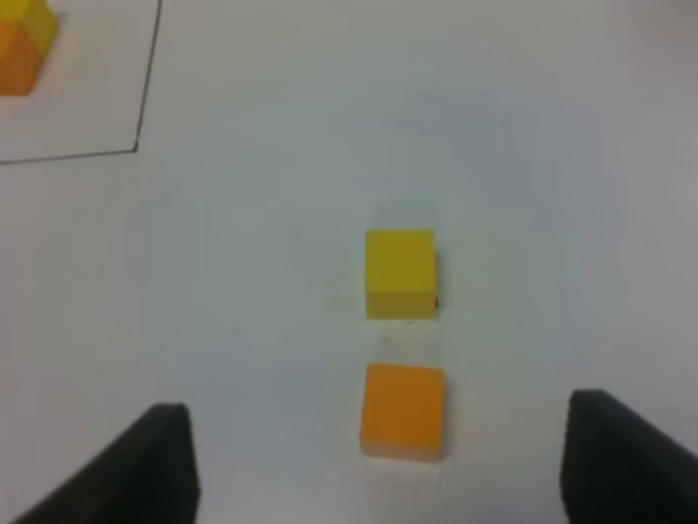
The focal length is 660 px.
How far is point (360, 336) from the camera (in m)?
0.393
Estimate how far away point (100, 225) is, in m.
0.442
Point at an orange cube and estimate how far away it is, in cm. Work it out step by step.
Position in the image: (404, 395)
Edge pixels: (398, 458), (407, 366)
Size in pixels = √((407 - 398)² + (458 - 366)²) = 92 px
Real size ≈ 4.7 cm
Depth = focal length × real size / size in pixels = 660 × 4.7 / 92 = 33.7 cm
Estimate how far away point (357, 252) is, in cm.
42.2
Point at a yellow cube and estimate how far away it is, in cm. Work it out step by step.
Position in the image: (400, 257)
Edge pixels: (401, 230), (401, 318)
Size in pixels = 318 - 230 = 88 px
Real size ≈ 5.2 cm
Depth = focal length × real size / size in pixels = 660 × 5.2 / 88 = 39.0 cm
